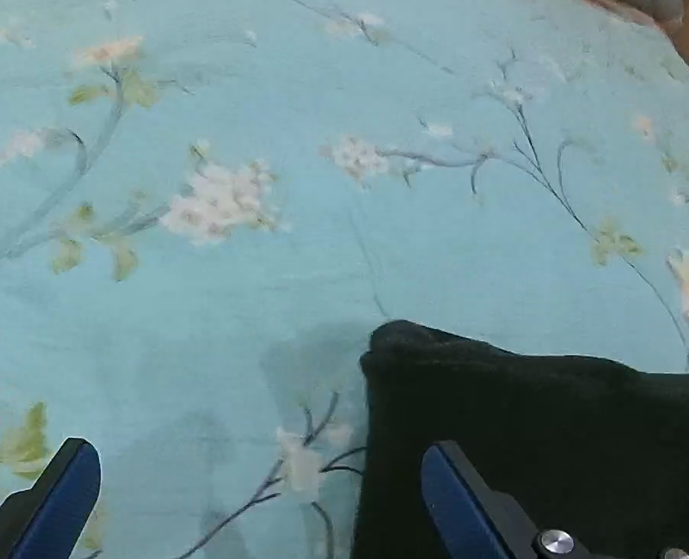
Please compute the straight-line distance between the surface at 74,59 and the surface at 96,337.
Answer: 0.251 m
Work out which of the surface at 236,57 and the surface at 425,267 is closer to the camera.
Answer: the surface at 425,267
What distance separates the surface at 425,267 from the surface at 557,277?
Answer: 0.099 m
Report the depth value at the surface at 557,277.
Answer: 0.289 m
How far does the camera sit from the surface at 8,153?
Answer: 0.237 m
